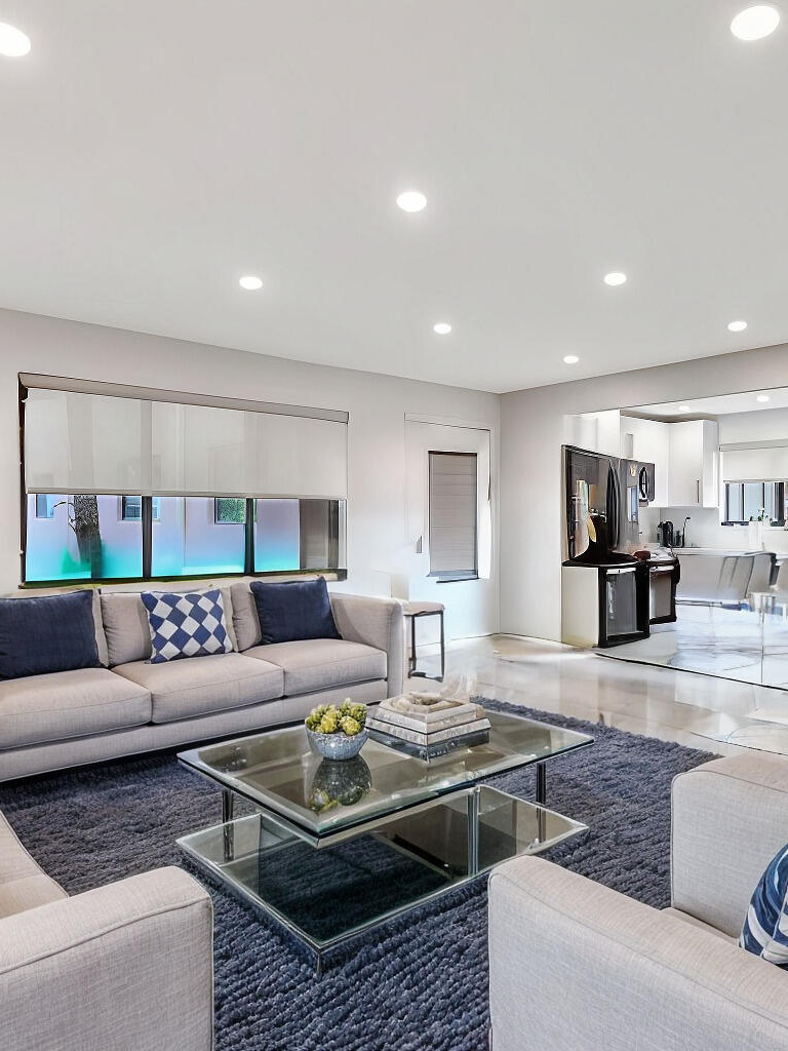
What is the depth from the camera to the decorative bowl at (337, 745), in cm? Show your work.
Opposite edges: (306, 737), (368, 736)
Real size across the line of sight ≈ 22.1 cm
Size in pixels = √((368 − 306)² + (737 − 736)²) = 62 px
Focal length ≈ 750 px
Distance from the camera = focal length × real size ÷ size in pixels = 750 × 22.1 ÷ 62 = 267.3 cm
